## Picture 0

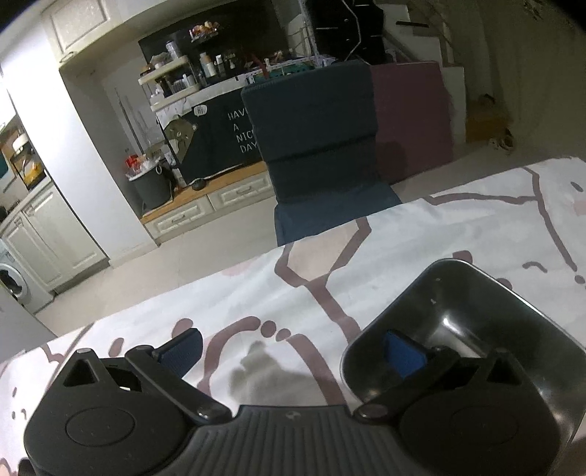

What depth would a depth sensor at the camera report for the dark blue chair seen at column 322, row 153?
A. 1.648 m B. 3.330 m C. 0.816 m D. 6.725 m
C.
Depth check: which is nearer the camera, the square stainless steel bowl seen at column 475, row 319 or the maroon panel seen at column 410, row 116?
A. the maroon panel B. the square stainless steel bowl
B.
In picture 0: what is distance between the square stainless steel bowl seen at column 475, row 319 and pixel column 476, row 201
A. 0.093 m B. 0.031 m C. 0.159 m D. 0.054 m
C.
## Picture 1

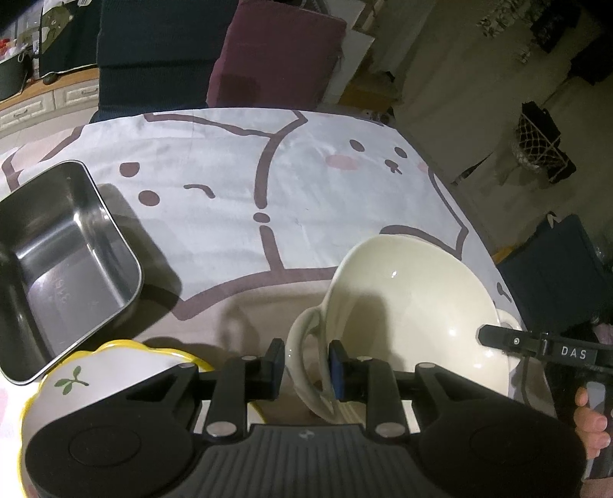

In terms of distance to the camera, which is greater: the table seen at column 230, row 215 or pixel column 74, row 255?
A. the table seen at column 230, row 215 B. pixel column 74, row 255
A.
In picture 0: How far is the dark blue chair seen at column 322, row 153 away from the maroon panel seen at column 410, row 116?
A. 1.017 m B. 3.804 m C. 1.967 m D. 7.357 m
A.
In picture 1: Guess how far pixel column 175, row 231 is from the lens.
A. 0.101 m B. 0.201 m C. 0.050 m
B.
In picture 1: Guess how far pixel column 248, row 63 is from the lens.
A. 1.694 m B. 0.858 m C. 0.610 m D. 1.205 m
D.
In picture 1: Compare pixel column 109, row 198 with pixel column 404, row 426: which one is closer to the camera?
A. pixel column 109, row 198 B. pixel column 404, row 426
B.
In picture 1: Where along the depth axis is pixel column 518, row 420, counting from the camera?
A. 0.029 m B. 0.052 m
B.
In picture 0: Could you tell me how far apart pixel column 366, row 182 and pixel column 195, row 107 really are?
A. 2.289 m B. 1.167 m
B.
